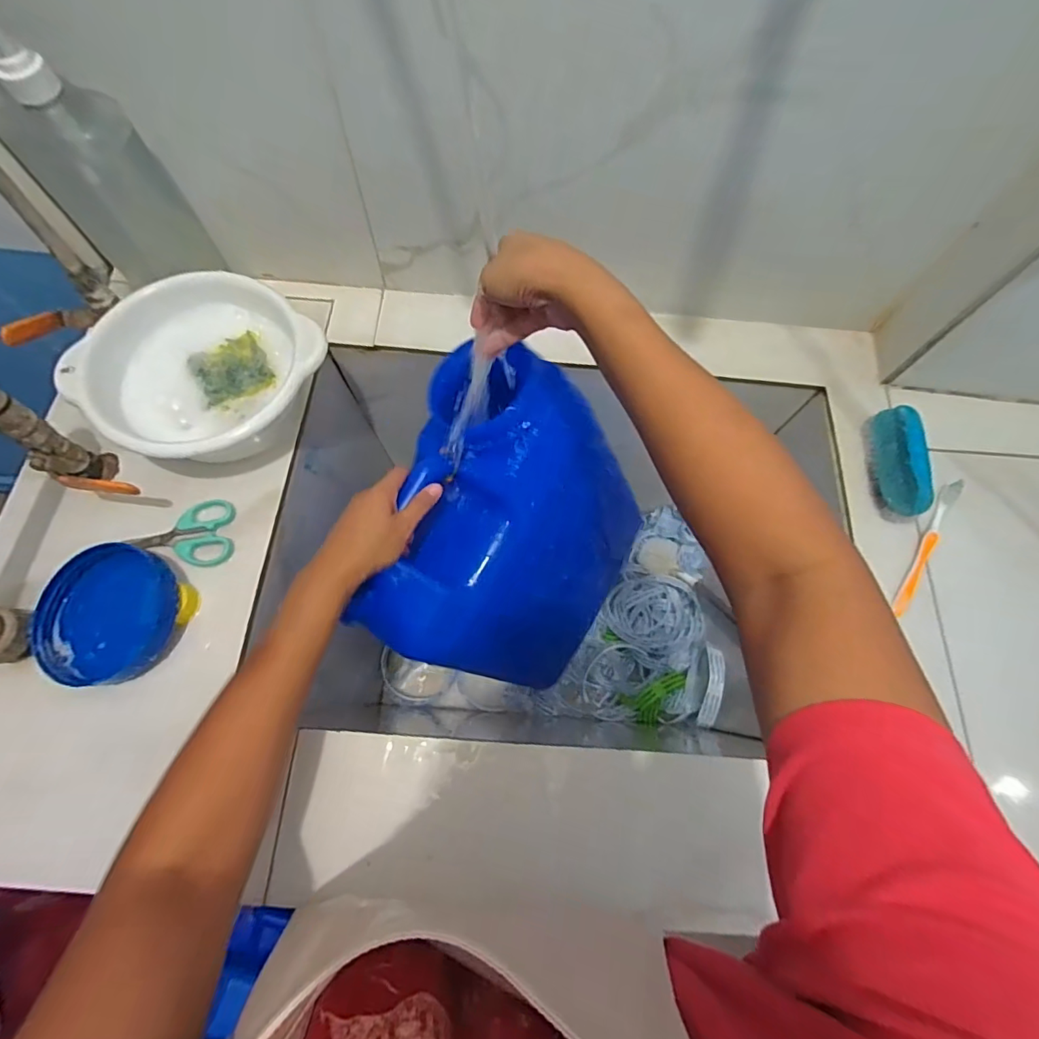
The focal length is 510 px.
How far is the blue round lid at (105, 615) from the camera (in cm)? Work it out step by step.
Edges: (29, 631), (181, 631)
True size parallel to the image plane ≈ 13.4 cm
Apparent size = 181 − 29 = 152 px
Depth = focal length × true size / apparent size = 510 × 13.4 / 152 = 45.0 cm
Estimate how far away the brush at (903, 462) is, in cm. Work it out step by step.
Edges: (891, 407), (909, 519)
True size parallel to the image plane ≈ 11.9 cm
Apparent size = √((909 − 891)² + (519 − 407)²) = 113 px
Depth = focal length × true size / apparent size = 510 × 11.9 / 113 = 53.7 cm
